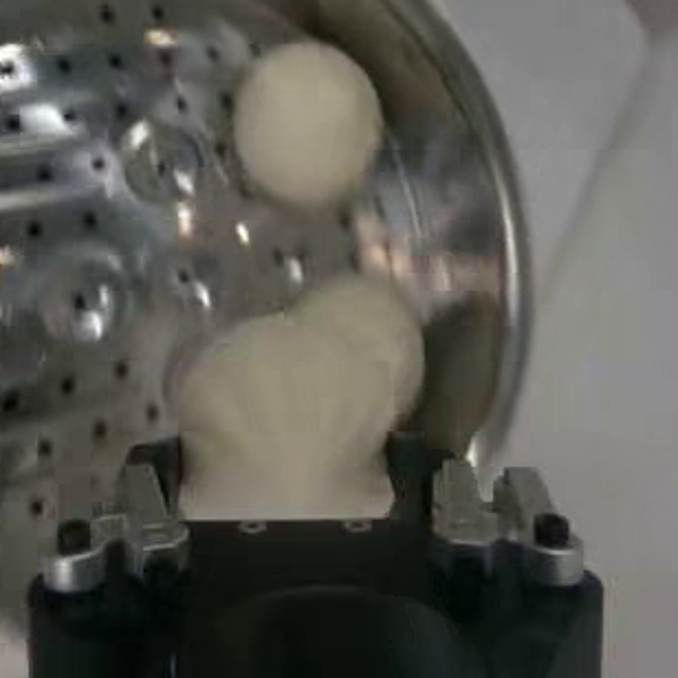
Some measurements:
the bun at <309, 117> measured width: 69 millimeters
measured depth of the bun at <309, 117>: 319 millimeters
